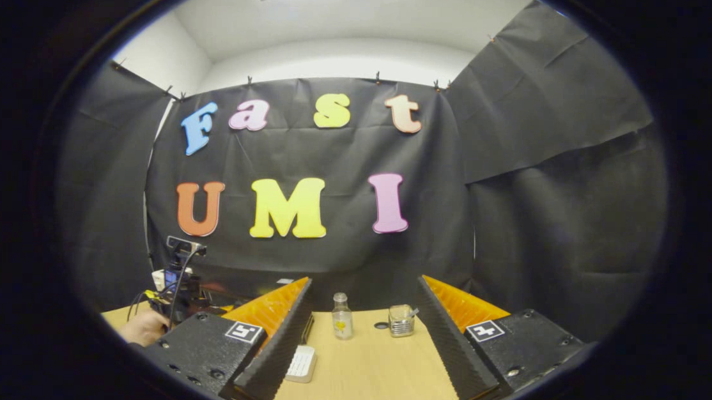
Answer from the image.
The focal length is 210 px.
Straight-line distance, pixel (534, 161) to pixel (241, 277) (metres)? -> 1.311 metres
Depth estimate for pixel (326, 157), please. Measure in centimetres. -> 94.5 centimetres
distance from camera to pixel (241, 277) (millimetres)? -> 784 millimetres
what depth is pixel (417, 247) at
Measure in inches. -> 35.1 inches
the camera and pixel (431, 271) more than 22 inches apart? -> yep
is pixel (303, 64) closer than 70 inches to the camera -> yep
